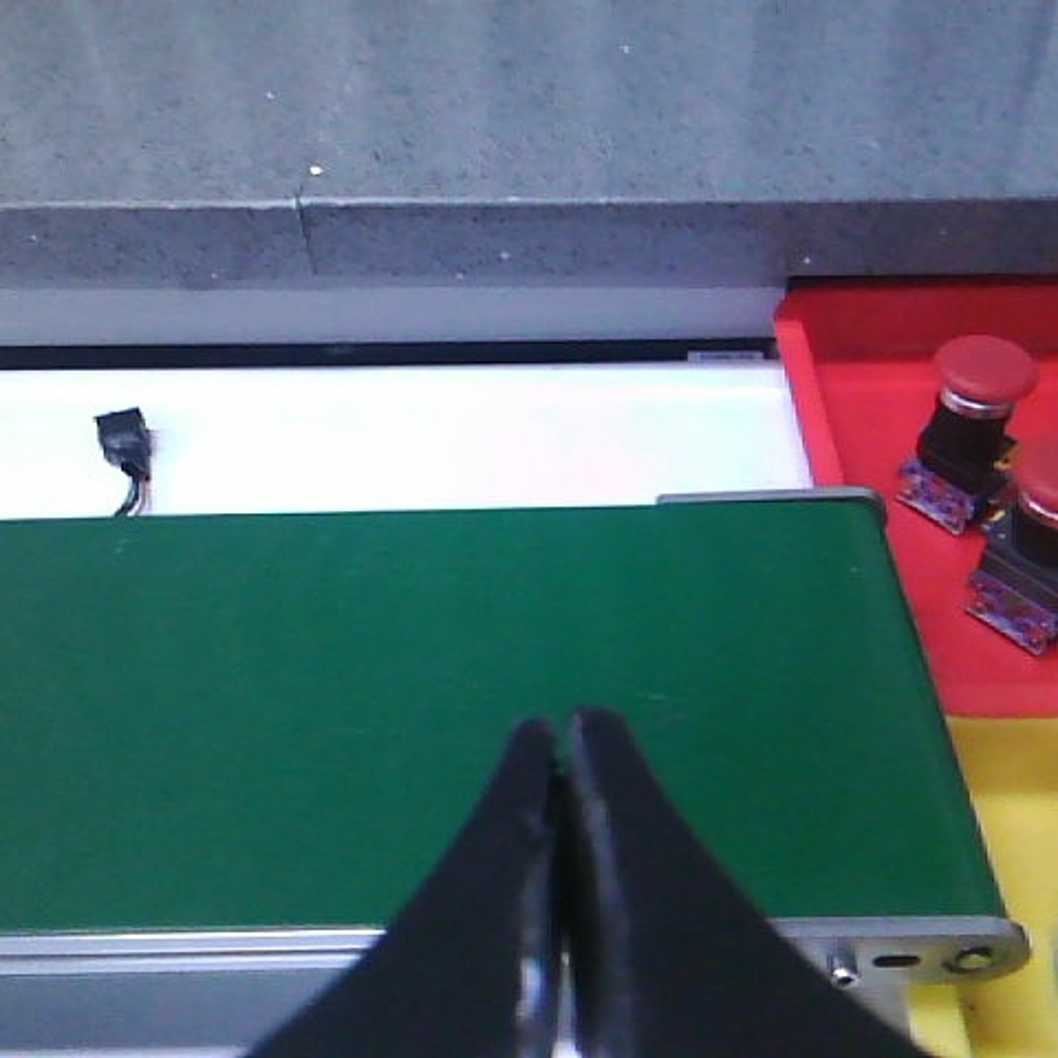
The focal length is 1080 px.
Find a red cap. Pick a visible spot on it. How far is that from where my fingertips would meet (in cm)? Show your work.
Where the fingertips would meet: pixel (585, 801), depth ≈ 11.7 cm
Red cap: pixel (984, 369), depth ≈ 41.1 cm
Forward = object depth − fingertip depth = 41.1 − 11.7 = 29.4 cm
Right of the fingertips ≈ 15.8 cm
Down from the fingertips ≈ -8.3 cm
Total distance = √(forward² + right² + down²) = √(29.4² + 15.8² + (-8.3)²) = 34.4 cm
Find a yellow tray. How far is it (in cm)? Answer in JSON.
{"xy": [1056, 783], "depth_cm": 36.4}
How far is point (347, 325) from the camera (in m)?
0.551
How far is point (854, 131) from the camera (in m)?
0.515
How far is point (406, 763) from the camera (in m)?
0.306
